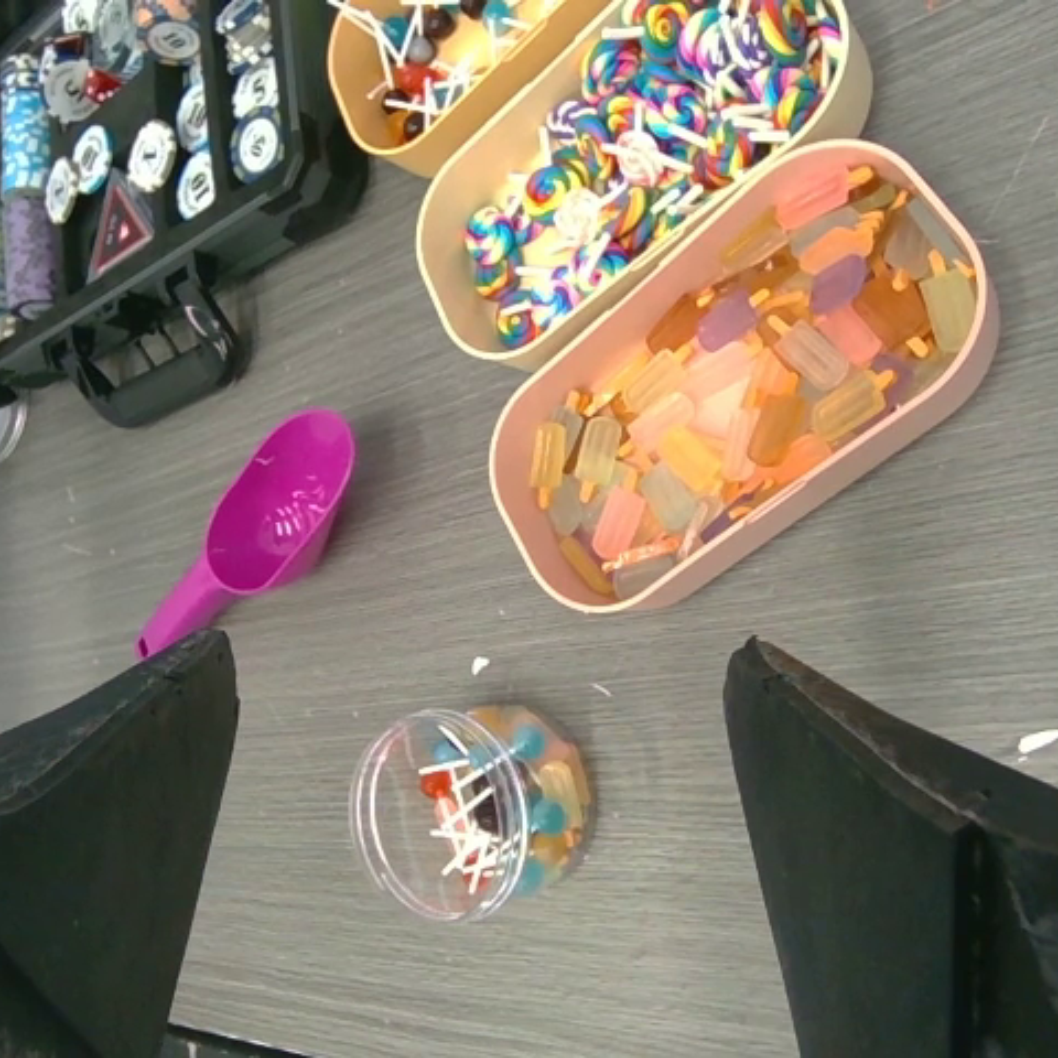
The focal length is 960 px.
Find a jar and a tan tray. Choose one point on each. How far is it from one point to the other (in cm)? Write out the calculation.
Jar: at (472, 803), depth ~ 40.1 cm
Tan tray: at (609, 340), depth ~ 37.9 cm
Gap in the image plane ~ 19.8 cm
Depth gap = 40.1 - 37.9 = 2.2 cm
Total distance = sqrt(gap in the image plane**2 + depth gap**2) = sqrt(19.8**2 + 2.2**2) = 19.9 cm
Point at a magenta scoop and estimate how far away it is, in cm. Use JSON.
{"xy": [272, 519], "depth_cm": 50.0}
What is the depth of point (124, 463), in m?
0.62
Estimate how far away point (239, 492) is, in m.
0.49
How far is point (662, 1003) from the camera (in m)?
0.38
